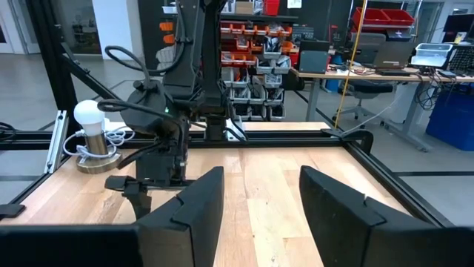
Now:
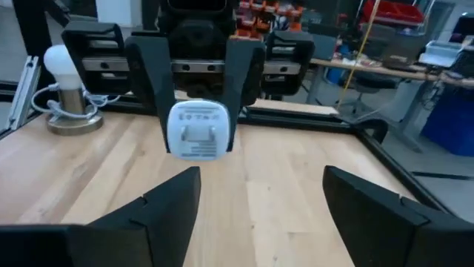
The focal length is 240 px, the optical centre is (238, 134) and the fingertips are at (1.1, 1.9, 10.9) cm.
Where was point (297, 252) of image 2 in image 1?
[290, 253]
